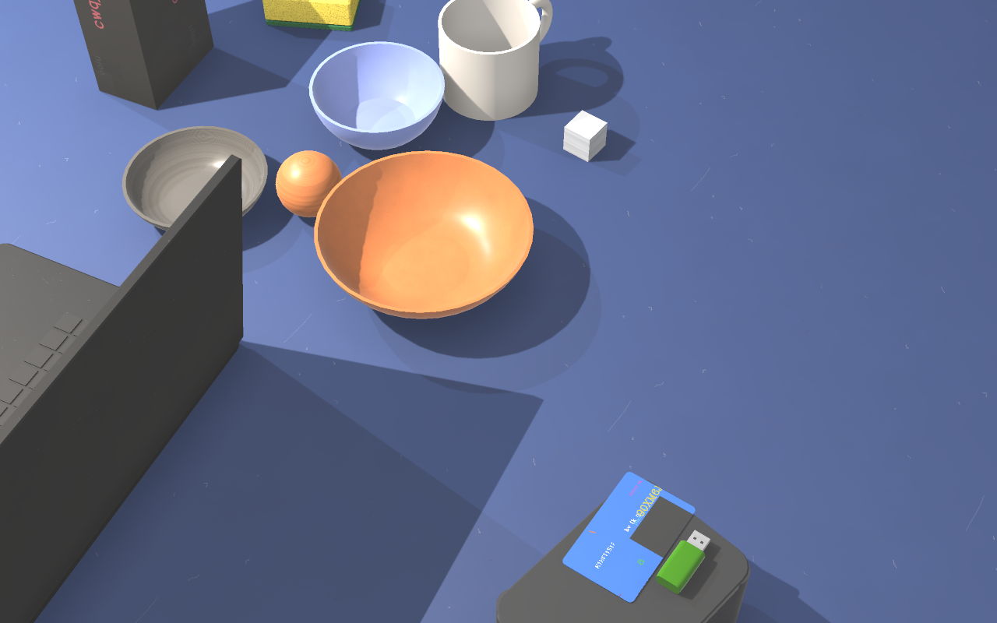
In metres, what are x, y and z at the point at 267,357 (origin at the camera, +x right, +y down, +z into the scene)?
(-0.183, 0.036, 1.110)

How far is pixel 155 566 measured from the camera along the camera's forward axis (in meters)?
0.992

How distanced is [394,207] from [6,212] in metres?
0.337

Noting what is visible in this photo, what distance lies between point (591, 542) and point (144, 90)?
2.065 feet

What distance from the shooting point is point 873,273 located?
45.97 inches

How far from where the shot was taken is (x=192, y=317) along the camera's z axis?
0.987 m

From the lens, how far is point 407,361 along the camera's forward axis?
43.62 inches

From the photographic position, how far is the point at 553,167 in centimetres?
124.5

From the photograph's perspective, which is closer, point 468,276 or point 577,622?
point 577,622

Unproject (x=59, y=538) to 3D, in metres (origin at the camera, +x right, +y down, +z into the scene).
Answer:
(-0.294, 0.152, 0.938)

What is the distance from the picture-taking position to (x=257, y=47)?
4.422 feet

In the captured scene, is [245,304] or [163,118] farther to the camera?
[163,118]

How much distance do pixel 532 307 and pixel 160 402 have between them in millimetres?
313

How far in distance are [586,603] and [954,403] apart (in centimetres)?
36.8

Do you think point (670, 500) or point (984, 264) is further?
point (984, 264)

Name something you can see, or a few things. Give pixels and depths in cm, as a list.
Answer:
- bowl [377, 93]: 129.4 cm
- ball [306, 181]: 116.4 cm

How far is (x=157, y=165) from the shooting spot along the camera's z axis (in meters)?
1.225

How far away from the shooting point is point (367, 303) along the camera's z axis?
108.6cm
